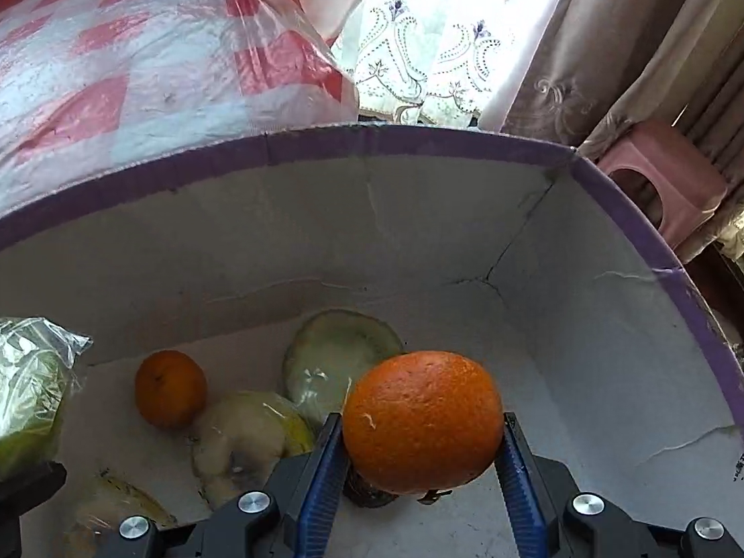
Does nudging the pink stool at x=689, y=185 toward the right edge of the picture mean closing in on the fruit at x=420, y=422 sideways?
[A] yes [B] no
B
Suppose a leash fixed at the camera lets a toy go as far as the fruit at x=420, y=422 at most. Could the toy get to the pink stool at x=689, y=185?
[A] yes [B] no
B
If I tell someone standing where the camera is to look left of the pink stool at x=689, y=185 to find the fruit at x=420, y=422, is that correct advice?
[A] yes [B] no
A
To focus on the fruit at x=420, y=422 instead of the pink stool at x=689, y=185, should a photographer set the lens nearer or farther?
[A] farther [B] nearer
B
